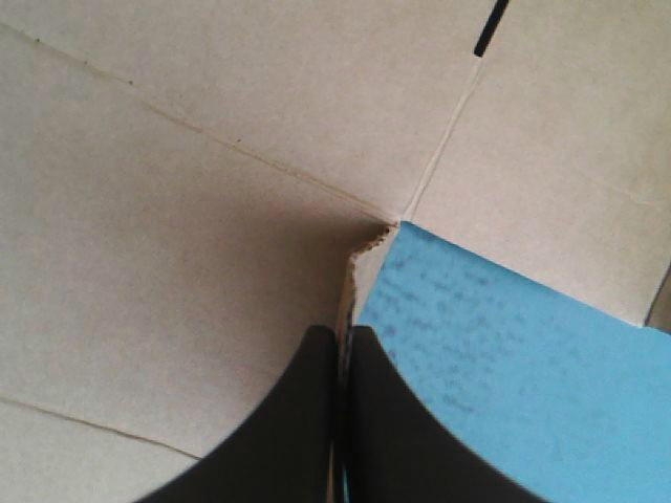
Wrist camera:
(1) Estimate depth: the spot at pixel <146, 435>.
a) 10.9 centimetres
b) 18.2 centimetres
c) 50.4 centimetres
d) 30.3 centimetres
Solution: b
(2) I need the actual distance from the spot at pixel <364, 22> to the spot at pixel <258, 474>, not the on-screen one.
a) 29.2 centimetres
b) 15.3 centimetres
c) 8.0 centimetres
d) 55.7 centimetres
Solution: b
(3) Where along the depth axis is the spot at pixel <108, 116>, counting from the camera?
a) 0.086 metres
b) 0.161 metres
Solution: b
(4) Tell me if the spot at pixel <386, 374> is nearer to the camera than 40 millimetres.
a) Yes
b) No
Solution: b
